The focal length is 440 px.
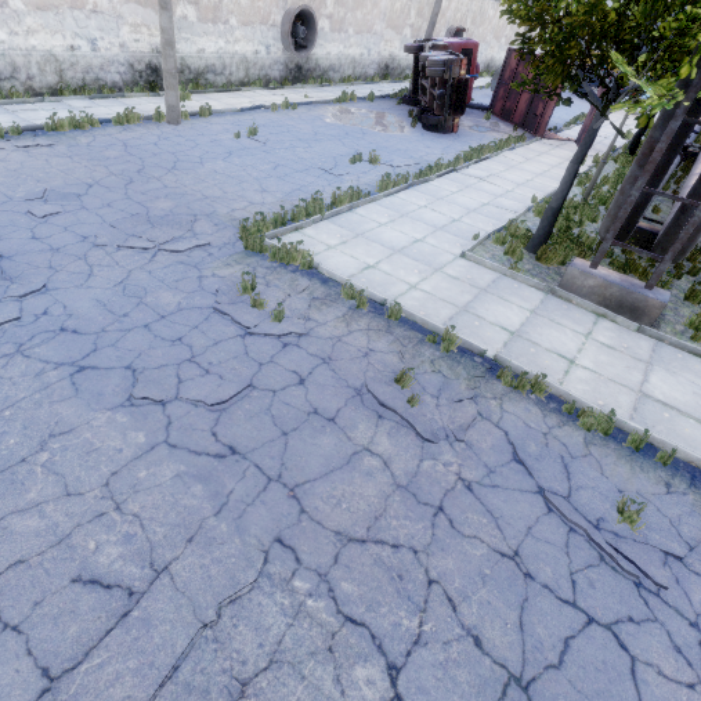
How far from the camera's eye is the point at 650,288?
28.2 ft

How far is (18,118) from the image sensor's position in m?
12.8

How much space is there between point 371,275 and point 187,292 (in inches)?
136

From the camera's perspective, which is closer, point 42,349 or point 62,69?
point 42,349

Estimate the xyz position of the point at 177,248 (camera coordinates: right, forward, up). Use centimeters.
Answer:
(-327, 813, 192)

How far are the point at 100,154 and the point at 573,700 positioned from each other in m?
14.1

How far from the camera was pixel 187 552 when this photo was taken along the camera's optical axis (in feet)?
12.8

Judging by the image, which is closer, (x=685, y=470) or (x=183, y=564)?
(x=183, y=564)

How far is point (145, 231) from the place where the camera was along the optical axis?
854 centimetres

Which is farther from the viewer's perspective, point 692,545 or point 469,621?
point 692,545

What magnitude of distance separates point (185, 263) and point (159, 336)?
2.19m

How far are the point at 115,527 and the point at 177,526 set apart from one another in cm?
56

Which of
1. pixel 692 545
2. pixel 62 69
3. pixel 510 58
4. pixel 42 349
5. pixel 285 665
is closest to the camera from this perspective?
pixel 285 665

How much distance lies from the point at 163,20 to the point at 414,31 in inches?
932

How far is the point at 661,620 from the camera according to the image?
429 centimetres

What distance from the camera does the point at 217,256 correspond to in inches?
324

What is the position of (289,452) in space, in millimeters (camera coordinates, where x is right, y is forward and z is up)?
(-709, 5014, -1169)

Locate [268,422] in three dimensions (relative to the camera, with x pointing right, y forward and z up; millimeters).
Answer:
(-1003, 5306, -872)

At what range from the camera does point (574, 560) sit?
182 inches

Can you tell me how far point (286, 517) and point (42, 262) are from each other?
6.20 meters

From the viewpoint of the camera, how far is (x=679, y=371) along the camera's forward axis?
7.73 meters

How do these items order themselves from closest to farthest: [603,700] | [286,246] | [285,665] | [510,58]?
[285,665] < [603,700] < [286,246] < [510,58]

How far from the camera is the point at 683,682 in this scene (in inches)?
154
